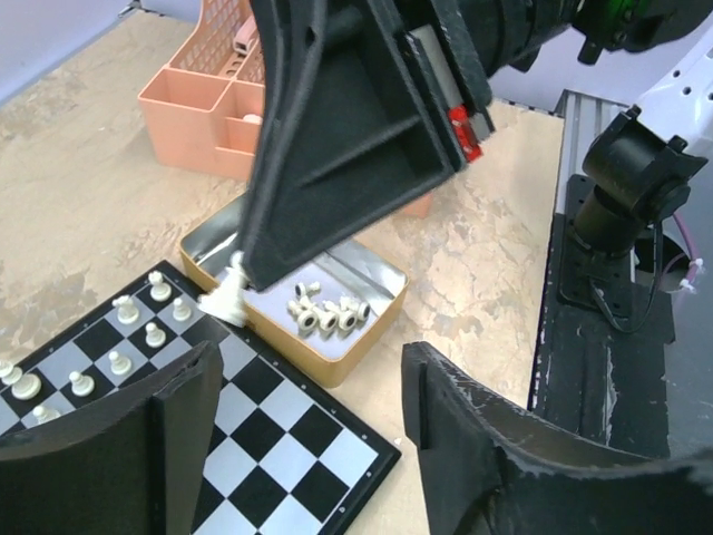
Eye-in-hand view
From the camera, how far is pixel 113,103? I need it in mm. 627
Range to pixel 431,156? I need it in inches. 6.6
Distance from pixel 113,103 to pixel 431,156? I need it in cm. 60.6
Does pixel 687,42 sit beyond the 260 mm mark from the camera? Yes.
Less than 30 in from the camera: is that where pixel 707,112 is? Yes.
